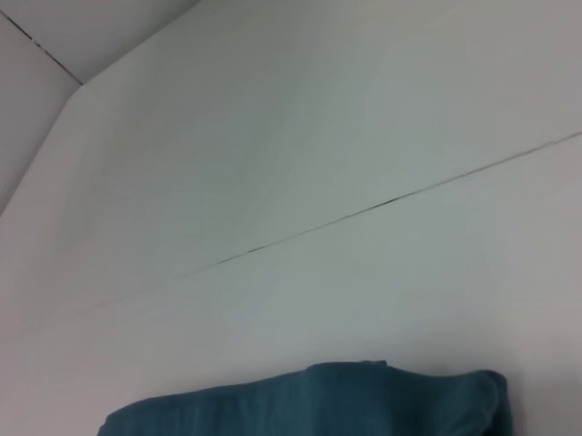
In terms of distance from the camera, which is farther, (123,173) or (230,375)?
(123,173)

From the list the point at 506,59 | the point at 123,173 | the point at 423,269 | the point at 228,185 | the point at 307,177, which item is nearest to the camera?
the point at 423,269

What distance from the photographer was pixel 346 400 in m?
0.271

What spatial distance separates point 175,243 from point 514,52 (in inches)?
12.15

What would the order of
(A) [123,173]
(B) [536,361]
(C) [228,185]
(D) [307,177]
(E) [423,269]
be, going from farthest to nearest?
(A) [123,173] > (C) [228,185] > (D) [307,177] > (E) [423,269] > (B) [536,361]

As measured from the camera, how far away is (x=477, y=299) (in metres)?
0.273

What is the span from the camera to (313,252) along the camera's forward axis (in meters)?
0.369

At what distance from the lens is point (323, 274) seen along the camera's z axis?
1.150 ft

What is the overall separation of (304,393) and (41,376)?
1.018 feet

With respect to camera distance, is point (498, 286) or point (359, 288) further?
point (359, 288)

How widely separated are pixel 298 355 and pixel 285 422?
4.2 centimetres

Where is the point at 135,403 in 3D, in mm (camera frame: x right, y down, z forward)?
(-109, 125, 378)

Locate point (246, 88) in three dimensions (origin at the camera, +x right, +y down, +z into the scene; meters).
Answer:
(-0.053, -0.143, 0.597)

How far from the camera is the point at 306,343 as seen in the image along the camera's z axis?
0.324 metres

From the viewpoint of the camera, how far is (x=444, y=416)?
0.237m

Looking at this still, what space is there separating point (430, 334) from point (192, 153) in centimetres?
37.8

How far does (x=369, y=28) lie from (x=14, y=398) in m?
0.467

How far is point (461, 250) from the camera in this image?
29.7 centimetres

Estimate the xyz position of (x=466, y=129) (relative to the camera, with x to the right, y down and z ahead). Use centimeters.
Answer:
(10.8, -5.8, 35.0)

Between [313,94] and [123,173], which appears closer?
[313,94]

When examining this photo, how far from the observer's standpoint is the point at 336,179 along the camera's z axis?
1.320ft

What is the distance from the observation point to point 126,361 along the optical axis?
1.401 feet

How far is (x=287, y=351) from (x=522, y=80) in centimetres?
22.1
